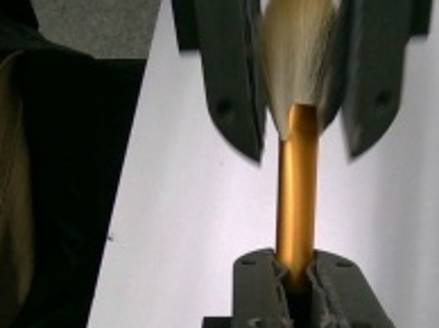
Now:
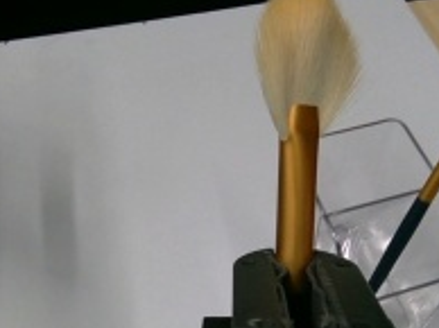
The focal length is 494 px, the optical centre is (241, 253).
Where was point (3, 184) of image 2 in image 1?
out of view
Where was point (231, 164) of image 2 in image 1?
out of view
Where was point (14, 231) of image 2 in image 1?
out of view
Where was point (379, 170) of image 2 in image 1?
out of view
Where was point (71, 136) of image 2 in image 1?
out of view
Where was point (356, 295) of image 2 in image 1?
on the gripper
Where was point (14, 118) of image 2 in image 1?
out of view
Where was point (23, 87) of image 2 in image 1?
out of view
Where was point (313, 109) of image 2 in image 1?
moved
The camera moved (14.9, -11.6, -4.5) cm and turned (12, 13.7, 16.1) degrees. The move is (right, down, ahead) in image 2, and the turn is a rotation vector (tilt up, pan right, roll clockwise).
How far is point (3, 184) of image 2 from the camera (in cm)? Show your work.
Same point in image 1: out of view, so can't triangulate
Estimated depth ≈ 36.2 cm
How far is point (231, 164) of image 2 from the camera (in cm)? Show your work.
Same point in image 1: out of view, so can't triangulate
Estimated depth ≈ 37.1 cm
